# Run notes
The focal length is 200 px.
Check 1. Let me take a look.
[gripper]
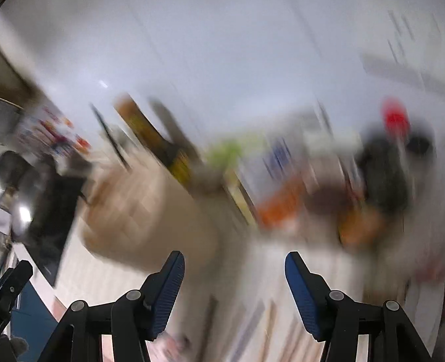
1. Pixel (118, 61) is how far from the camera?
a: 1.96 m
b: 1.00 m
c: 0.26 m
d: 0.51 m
c
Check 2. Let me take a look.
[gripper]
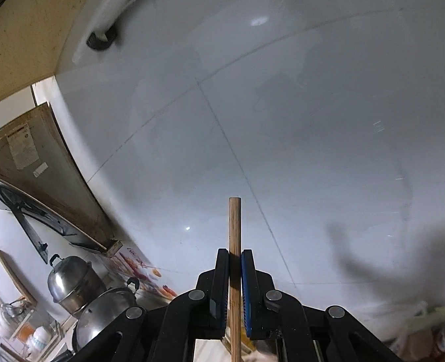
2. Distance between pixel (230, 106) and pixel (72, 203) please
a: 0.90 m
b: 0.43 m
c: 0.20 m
b
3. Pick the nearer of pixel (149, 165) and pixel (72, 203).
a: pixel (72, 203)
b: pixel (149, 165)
b
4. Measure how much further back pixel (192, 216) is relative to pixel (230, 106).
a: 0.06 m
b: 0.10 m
b
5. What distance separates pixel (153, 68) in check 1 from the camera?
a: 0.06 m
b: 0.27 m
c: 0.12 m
b
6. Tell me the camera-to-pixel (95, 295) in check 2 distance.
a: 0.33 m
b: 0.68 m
b
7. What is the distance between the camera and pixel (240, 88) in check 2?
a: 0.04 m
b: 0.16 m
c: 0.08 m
b
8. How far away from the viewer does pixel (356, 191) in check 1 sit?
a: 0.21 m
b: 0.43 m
a
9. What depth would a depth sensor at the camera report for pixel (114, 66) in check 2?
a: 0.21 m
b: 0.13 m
a
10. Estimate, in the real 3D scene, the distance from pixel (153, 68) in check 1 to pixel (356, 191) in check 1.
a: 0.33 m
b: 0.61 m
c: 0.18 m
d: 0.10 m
a
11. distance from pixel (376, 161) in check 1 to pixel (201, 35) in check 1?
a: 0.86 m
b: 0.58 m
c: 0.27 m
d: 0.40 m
c
